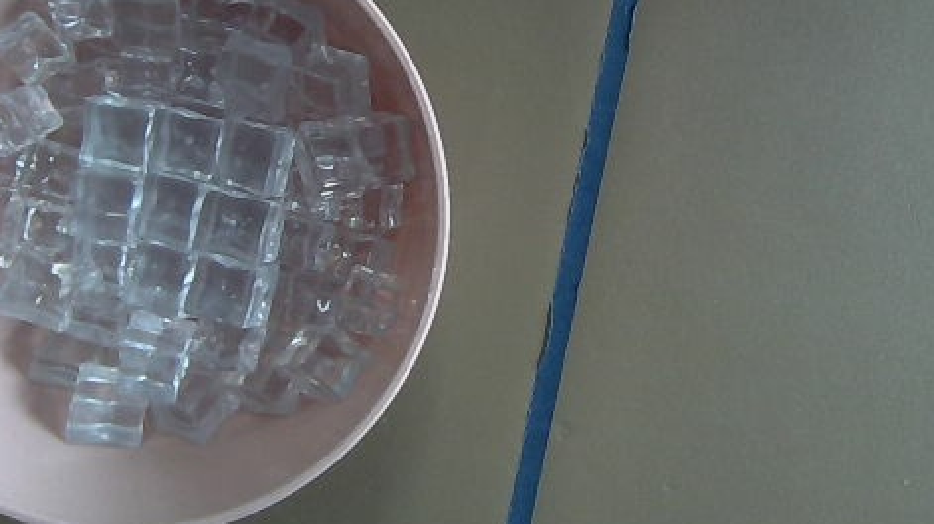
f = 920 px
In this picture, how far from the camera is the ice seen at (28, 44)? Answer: roughly 32.6 centimetres
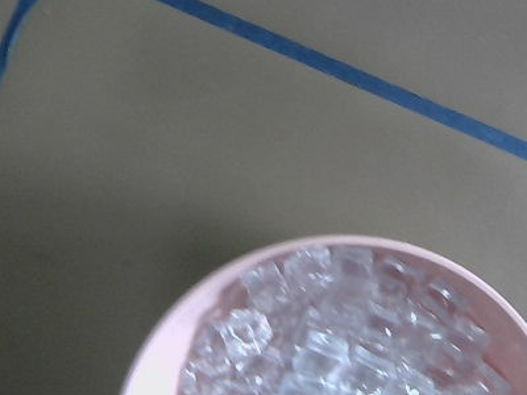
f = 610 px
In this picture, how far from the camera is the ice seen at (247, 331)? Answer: roughly 31.5 centimetres
